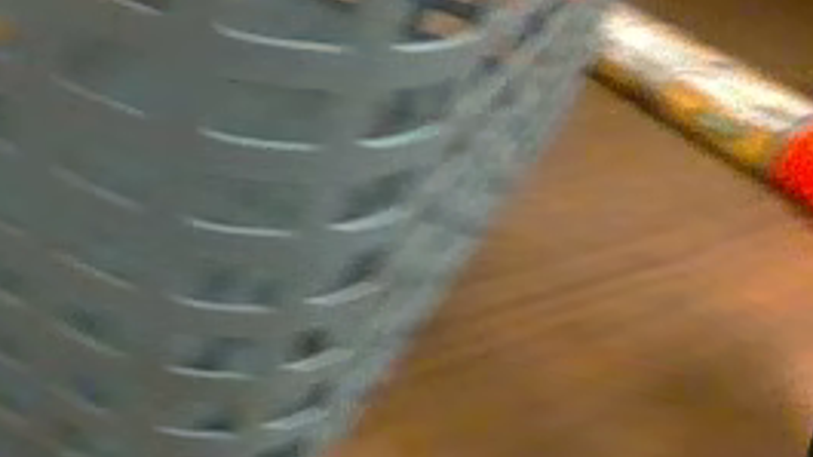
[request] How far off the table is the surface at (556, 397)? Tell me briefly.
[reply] Its height is 0 millimeters.
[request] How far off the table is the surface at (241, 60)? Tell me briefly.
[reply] Its height is 177 millimeters.
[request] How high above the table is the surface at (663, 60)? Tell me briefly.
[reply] Its height is 27 millimeters.
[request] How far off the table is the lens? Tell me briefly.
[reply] The camera is at 256 millimeters.
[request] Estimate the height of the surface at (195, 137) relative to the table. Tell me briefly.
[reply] It's 157 millimeters up.
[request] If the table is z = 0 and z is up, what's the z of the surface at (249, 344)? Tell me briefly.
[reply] Its height is 100 millimeters.
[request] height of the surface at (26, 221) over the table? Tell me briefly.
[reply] It's 116 millimeters up.
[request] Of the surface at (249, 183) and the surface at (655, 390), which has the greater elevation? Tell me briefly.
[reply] The surface at (249, 183) is higher.
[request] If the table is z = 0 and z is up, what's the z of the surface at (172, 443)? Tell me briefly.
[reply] It's 61 millimeters up.
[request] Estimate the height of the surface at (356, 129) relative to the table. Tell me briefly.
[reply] It's 164 millimeters up.
